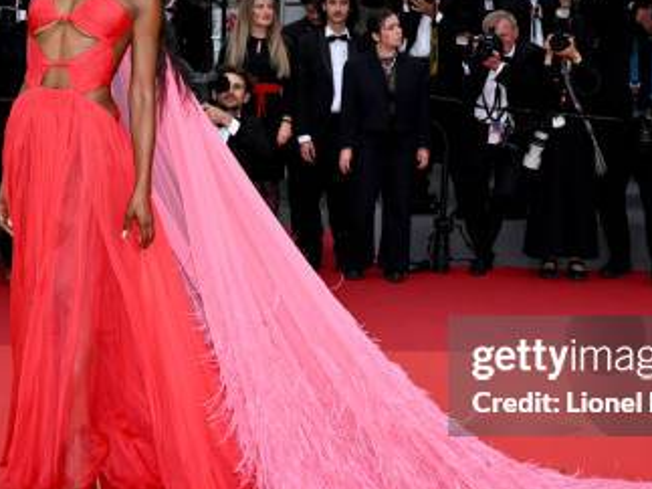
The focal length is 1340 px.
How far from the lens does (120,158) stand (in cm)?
386

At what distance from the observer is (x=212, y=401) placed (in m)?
3.70

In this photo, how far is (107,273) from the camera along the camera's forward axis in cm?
389

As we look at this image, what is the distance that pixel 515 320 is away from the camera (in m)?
7.06

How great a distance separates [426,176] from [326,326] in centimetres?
569

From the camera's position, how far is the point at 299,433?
3.62m

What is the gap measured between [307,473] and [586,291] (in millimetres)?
4641

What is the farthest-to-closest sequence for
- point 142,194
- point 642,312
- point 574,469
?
point 642,312 → point 574,469 → point 142,194

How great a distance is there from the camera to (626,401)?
17.6 feet

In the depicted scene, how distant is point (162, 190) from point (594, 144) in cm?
474

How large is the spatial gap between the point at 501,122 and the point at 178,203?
4.61 meters

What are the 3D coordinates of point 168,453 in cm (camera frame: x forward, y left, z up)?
(370, 44, -58)

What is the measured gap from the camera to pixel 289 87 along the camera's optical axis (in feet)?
26.9

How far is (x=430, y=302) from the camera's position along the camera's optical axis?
7516 millimetres

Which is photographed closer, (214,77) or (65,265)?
(65,265)

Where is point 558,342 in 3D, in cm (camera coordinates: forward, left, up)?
(650, -113, -48)

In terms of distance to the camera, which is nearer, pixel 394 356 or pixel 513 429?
pixel 513 429

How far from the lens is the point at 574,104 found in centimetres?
813

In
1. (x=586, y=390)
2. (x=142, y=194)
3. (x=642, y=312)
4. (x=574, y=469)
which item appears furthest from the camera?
(x=642, y=312)

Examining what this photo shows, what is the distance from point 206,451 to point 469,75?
507cm

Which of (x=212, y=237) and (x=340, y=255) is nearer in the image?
(x=212, y=237)

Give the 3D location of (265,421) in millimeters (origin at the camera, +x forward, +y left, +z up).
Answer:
(3617, 164, -478)

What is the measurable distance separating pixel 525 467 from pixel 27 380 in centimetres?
145
